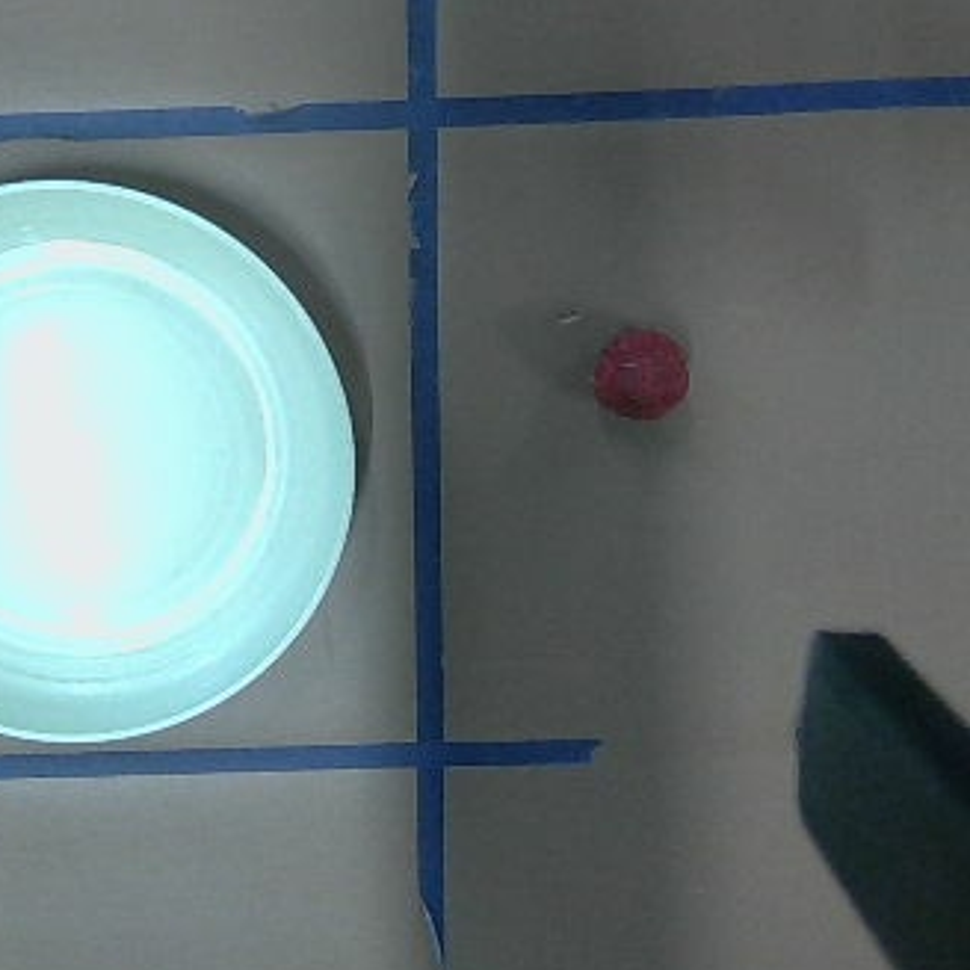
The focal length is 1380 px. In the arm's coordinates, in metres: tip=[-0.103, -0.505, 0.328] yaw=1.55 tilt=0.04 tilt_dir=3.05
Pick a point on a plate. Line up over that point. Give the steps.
Plate: at (69, 445)
Going straight down, the gripper lands at: (339, 298)
Error right in the picture ≈ -0.095 m
Error up in the picture ≈ -0.050 m
Picture right, in the arm's axes = (cos(yaw), sin(yaw)) = (cos(1.55), sin(1.55)) = (0.021, 1.000)
Picture up, in the arm's axes = (-sin(yaw), cos(yaw)) = (-1.000, 0.021)
Move = error right × picture right + error up × picture up = -0.095 × (0.021, 1.000) + (-0.050) × (-1.000, 0.021) = (0.048, -0.096) m
Target = tip + move = (-0.103, -0.505) + (0.048, -0.096) = (-0.055, -0.601) m
Distance to move = √(0.048² + (-0.096)²) = 0.107 m
Lined up before the move (within 0.02 m)? 0.107 ≥ 0.02, so no
